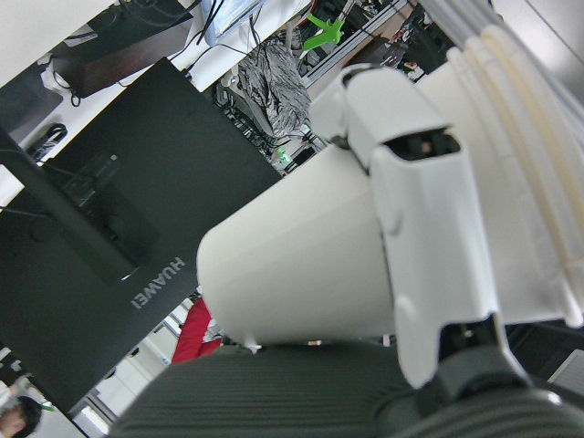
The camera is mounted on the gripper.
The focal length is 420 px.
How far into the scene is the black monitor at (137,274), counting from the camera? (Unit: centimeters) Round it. 67 cm.
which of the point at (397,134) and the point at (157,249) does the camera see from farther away The point at (157,249).
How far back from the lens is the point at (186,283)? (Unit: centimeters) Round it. 67 cm.
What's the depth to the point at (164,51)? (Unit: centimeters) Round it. 73 cm.
